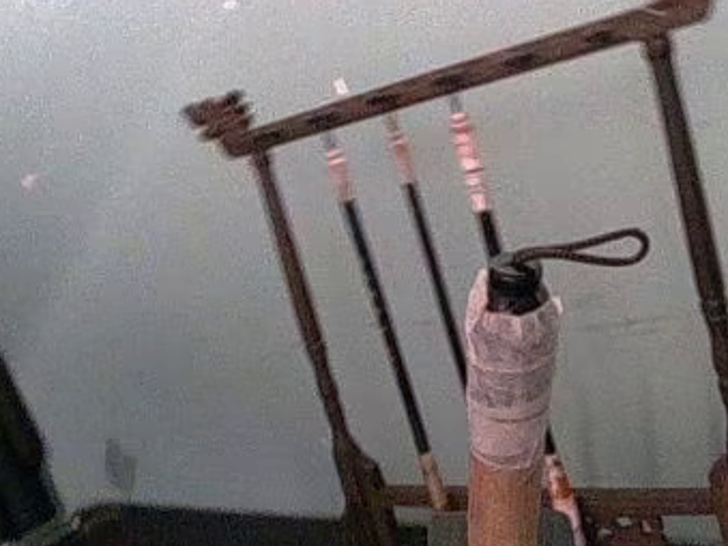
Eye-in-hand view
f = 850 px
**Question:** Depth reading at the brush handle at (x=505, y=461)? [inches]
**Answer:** 5.2 inches

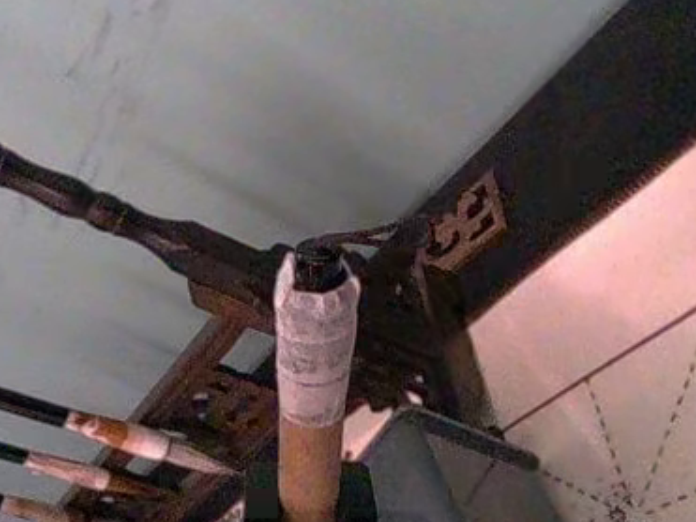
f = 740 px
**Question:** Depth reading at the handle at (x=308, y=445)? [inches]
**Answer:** 5.8 inches

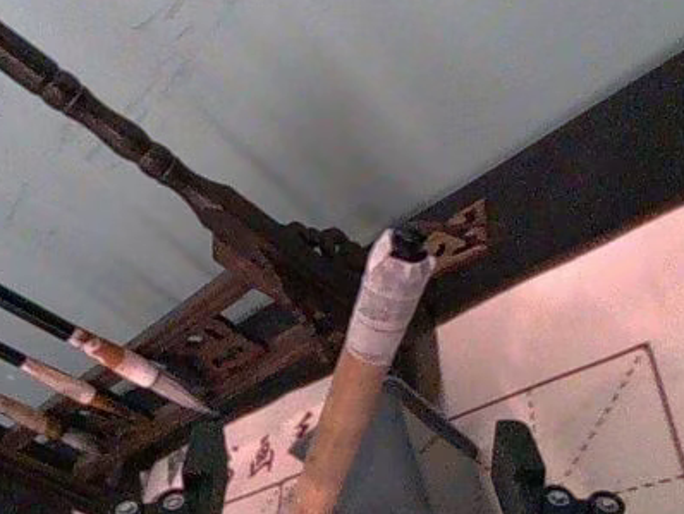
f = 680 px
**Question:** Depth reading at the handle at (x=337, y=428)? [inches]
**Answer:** 7.3 inches

